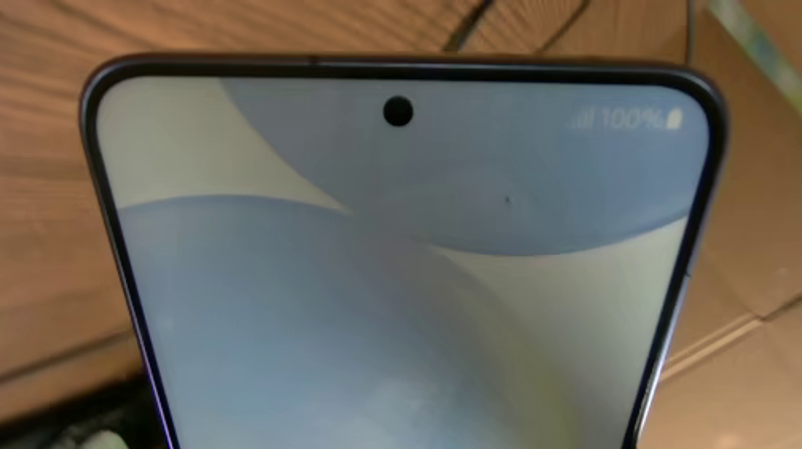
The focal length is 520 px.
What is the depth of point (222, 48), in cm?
21.5
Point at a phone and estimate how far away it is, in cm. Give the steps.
Pixel: (404, 223)
Edges: (130, 312), (674, 318)
Span in the image = √((674 - 130)² + (318 - 312)²) = 544 px
Real span ≈ 7.6 cm
Distance = focal length · real span / span in the image = 520 · 7.6 / 544 = 7.3 cm
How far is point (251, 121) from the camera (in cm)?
6.2
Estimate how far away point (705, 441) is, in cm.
89.7
